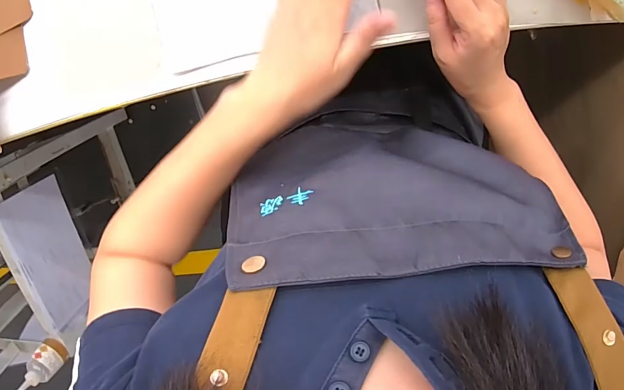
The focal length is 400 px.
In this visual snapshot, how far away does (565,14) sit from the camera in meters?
0.31

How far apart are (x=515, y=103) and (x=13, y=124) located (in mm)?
548

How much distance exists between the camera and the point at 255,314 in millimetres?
221

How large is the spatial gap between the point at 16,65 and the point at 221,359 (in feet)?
1.25

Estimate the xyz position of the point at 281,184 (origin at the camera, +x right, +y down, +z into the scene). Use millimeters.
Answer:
(-22, -7, 296)

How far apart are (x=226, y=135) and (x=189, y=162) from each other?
4.1 cm

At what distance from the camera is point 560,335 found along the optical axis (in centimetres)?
19.0

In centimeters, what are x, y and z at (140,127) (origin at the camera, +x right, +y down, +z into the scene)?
(-52.2, -20.2, 113.9)

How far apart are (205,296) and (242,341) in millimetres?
48

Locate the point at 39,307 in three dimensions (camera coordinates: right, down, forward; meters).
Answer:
(-0.526, 0.235, 0.641)

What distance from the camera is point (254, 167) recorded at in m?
0.34

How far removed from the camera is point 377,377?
0.653 ft

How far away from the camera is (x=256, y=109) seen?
0.955ft

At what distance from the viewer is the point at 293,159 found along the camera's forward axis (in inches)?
13.00

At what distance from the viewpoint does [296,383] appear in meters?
0.20

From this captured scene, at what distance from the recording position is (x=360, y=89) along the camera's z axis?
456 millimetres
